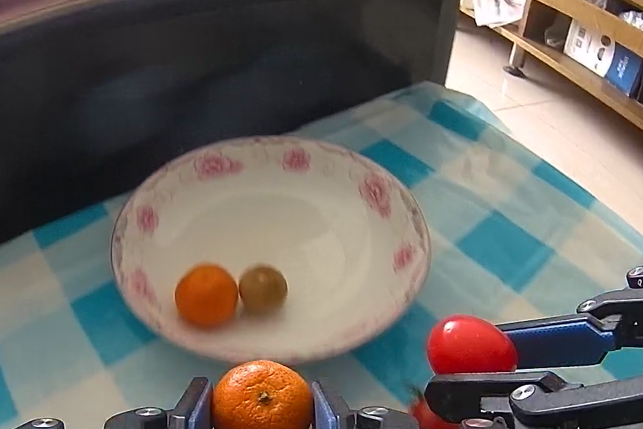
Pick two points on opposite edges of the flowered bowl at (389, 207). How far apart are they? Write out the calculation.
Actual size: about 18.0 cm
Edge pixels: (110, 250), (431, 250)
Apparent size = 431 - 110 = 321 px
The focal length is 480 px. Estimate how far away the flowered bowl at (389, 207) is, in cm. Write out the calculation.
Depth = focal length * actual size / apparent size = 480 * 18.0 / 321 = 26.9 cm
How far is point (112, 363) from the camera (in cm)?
25.2
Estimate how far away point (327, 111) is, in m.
0.401
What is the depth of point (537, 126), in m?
0.968
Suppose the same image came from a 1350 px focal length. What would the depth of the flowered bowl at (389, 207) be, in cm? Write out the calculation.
Depth = focal length * actual size / apparent size = 1350 * 18.0 / 321 = 75.7 cm
